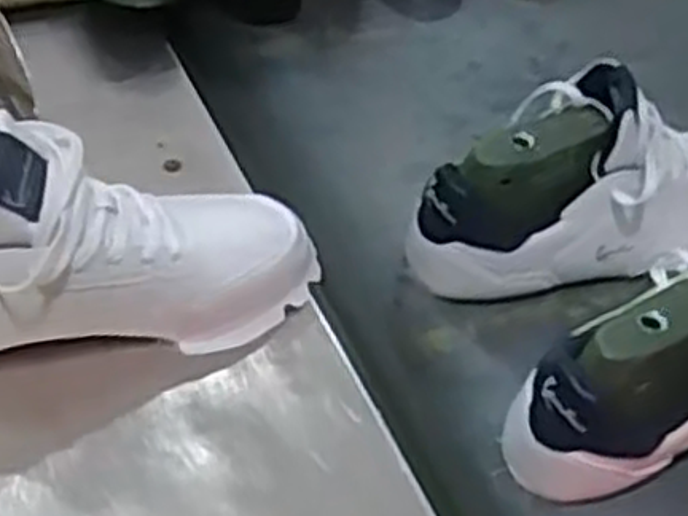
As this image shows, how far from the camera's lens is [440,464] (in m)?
0.665

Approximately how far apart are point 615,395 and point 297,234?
0.205 metres

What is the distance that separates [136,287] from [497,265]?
0.797ft

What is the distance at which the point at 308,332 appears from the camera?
66.8 cm

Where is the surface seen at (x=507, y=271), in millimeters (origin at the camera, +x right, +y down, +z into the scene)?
(105, 9, 727)

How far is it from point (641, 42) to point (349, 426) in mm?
506

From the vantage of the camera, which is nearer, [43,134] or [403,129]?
[43,134]

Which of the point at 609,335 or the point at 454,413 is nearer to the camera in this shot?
the point at 609,335

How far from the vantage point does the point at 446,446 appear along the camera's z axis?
0.672m

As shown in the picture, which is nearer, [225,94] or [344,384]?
[344,384]

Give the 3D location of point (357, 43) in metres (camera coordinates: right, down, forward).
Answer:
(0.011, -0.177, 0.926)

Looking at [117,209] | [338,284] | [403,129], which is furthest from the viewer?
[403,129]

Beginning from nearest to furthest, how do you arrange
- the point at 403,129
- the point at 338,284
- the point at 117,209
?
the point at 117,209, the point at 338,284, the point at 403,129

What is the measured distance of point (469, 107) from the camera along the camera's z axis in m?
0.913

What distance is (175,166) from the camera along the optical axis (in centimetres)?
75.8

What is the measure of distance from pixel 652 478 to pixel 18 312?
0.375m

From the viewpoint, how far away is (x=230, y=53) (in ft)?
2.870

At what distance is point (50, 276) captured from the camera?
561mm

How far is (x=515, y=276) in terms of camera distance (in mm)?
732

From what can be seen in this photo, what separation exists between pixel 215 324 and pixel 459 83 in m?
0.370

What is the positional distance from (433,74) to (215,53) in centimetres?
18.1

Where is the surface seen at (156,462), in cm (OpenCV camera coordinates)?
(-10.1, 11.1, 59.2)

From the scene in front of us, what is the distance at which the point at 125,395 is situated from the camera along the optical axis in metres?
0.663
